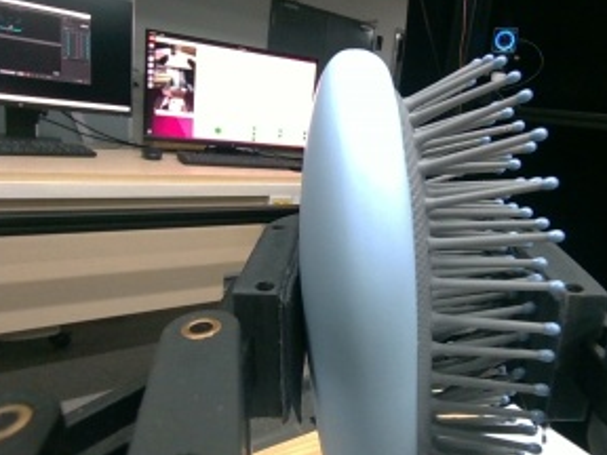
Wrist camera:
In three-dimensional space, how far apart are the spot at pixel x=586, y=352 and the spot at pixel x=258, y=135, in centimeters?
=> I'd say 170.9cm.
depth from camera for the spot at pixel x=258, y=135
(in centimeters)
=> About 173.0cm.
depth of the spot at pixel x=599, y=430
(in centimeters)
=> Approximately 7.0cm.
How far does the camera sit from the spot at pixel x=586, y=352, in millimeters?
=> Around 74mm.
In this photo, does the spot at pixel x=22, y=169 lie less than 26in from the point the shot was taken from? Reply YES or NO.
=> NO
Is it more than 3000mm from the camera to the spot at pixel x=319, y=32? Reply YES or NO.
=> YES
